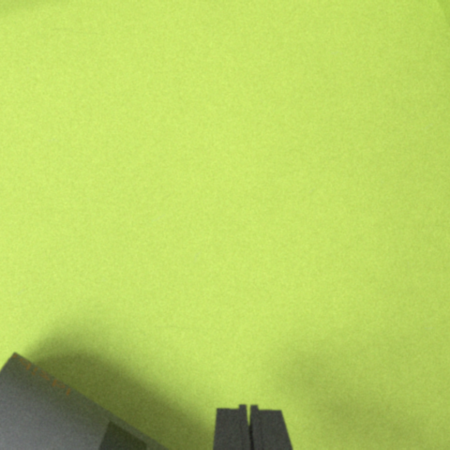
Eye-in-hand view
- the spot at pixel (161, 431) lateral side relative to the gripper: Left
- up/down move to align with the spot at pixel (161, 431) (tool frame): Down by 1.7cm
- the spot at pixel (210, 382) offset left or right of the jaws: Left by 0.7cm
